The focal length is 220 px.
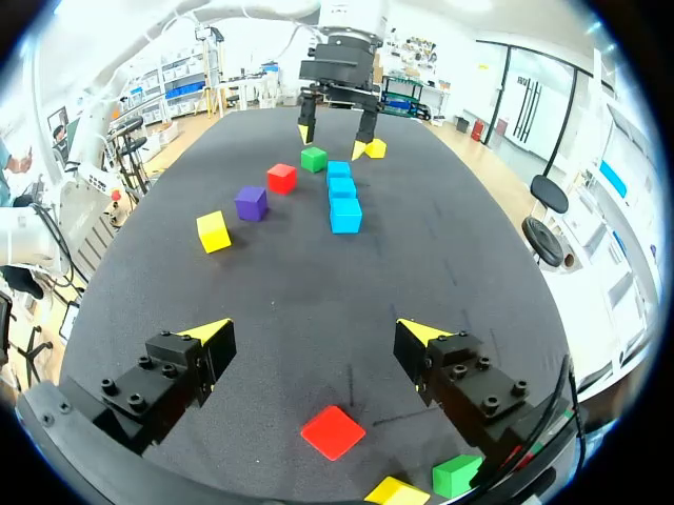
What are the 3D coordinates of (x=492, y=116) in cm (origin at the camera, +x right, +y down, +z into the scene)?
(352.7, -266.4, 299.5)

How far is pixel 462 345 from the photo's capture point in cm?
6.1

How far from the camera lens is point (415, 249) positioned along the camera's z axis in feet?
0.810

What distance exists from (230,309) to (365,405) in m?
0.143

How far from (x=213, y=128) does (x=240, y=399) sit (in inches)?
24.94

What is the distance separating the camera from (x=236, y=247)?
235 millimetres

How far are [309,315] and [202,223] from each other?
14.6 cm

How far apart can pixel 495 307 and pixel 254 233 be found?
0.300 metres

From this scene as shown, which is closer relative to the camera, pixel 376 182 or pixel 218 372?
pixel 218 372

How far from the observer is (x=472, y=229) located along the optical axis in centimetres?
28.0

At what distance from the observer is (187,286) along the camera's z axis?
0.197 m

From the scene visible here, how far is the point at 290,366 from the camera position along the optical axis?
15.7 cm

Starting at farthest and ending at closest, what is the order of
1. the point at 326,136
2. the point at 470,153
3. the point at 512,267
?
the point at 470,153 → the point at 326,136 → the point at 512,267

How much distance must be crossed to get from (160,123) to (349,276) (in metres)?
5.259

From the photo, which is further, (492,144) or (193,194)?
(492,144)

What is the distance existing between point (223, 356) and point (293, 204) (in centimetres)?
22.8

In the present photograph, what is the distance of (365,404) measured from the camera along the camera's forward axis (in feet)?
0.449

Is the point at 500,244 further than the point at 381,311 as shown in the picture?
Yes

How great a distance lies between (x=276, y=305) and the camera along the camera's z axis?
0.633ft

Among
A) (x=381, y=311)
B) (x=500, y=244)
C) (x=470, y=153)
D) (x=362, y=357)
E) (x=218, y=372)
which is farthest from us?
(x=470, y=153)

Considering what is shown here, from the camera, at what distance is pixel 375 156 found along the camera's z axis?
399 millimetres

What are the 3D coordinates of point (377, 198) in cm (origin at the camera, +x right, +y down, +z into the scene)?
(8.0, -6.7, 31.0)

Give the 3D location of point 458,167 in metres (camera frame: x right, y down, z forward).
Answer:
(0.314, -0.177, 0.421)
